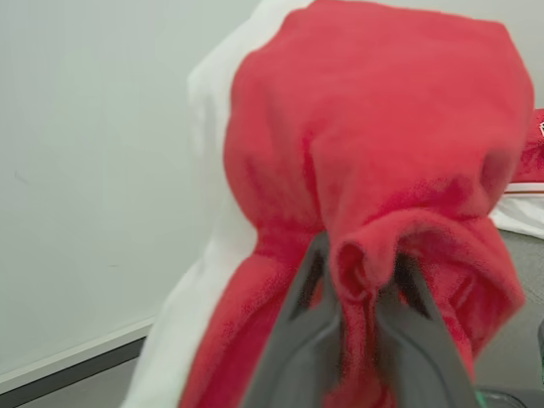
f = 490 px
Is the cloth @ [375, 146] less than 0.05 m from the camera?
Nope
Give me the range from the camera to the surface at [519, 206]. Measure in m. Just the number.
0.540
